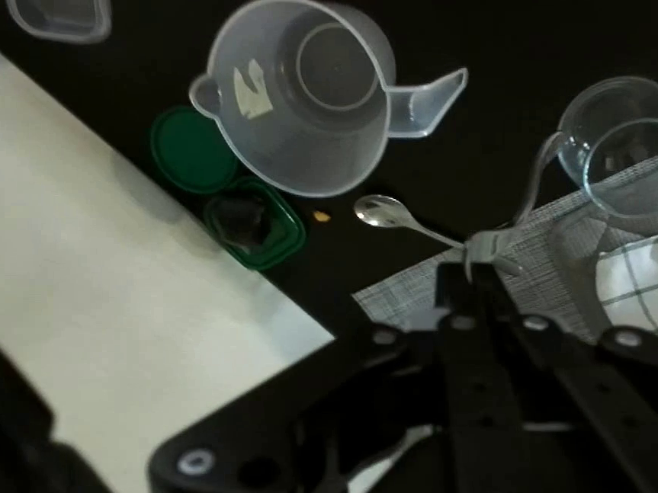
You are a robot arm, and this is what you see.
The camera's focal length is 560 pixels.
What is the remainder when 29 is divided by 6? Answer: The remainder is 5
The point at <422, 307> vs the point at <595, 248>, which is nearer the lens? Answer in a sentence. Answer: The point at <595, 248> is in front.
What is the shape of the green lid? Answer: The green lid is round.
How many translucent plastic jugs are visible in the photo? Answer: There is one translucent plastic jug visible.
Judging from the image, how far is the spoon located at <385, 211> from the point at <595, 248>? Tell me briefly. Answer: About 19.3 centimeters.
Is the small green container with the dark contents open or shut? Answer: Open
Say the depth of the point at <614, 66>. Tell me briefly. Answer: 42.5 centimeters, roughly.
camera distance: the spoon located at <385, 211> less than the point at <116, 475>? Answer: nope
